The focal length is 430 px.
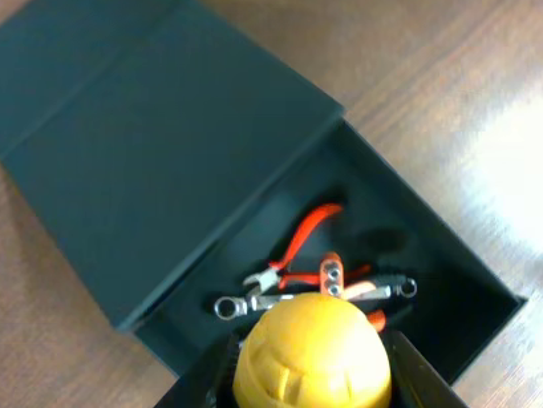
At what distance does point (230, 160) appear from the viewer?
290 mm

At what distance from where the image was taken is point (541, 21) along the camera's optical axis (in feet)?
1.231

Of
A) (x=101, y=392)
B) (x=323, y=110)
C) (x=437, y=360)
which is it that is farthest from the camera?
(x=101, y=392)

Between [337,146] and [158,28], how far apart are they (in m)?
0.174

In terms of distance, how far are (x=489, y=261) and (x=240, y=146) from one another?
242 millimetres

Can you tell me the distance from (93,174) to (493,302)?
30.5 centimetres

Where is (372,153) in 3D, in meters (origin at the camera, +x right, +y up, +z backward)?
(0.068, 0.034, -0.284)

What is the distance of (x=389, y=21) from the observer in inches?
14.57

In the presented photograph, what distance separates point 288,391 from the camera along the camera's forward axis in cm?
7.2

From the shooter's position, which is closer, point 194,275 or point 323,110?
point 323,110

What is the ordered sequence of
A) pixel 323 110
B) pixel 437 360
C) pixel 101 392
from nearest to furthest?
pixel 323 110, pixel 437 360, pixel 101 392

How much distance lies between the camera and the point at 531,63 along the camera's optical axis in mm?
373

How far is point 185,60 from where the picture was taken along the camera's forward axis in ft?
1.099

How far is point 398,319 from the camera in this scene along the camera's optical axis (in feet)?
1.154

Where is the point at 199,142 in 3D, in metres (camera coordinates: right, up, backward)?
(-0.048, 0.042, -0.302)

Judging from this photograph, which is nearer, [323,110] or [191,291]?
[323,110]

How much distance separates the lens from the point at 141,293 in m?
0.274

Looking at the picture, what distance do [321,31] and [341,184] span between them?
0.437 feet

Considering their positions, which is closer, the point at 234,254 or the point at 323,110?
the point at 323,110

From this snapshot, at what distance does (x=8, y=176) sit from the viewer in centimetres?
35.6

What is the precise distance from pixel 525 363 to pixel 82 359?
373mm

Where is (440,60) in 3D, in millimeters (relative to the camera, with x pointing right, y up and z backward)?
(150, 128, -370)

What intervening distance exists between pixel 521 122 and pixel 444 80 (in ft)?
0.269
